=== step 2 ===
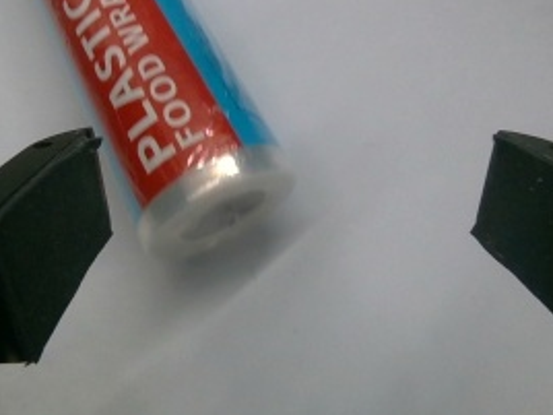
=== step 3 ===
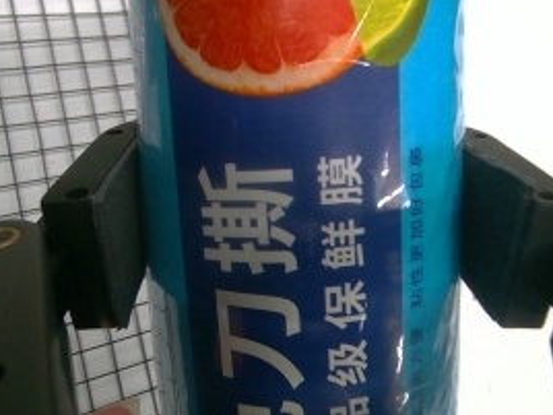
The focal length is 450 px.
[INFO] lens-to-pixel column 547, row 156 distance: 31.7 cm
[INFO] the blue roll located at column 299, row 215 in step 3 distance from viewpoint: 7.1 cm
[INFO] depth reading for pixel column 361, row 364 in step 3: 7.6 cm
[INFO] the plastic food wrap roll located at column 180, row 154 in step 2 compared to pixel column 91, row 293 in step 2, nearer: The plastic food wrap roll located at column 180, row 154 in step 2
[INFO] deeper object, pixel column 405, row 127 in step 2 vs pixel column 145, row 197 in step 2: Pixel column 405, row 127 in step 2
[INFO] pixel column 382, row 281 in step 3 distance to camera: 7.5 cm
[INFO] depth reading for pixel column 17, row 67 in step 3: 19.9 cm
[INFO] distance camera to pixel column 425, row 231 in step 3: 7.9 cm
